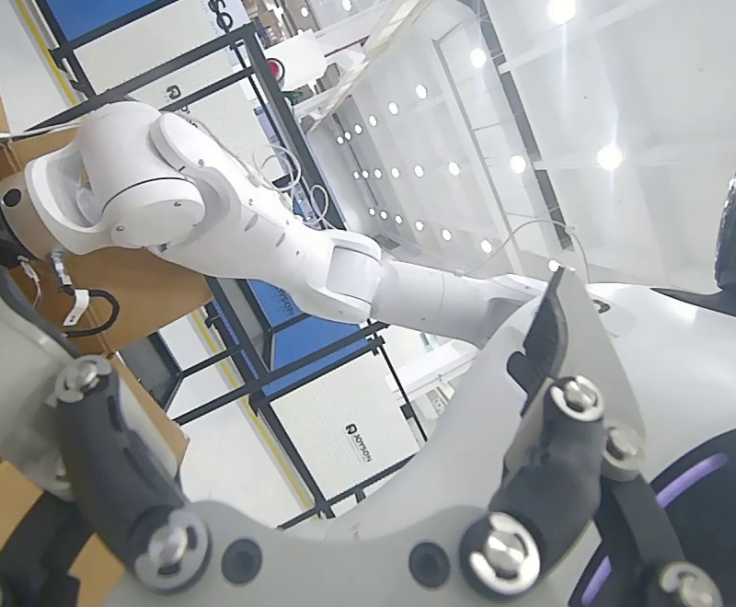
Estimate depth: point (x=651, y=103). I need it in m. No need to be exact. Approximately 4.4m
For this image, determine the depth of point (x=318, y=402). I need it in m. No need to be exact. Approximately 3.6m
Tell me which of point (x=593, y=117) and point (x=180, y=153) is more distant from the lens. Point (x=593, y=117)
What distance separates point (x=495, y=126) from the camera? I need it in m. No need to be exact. Approximately 6.0m
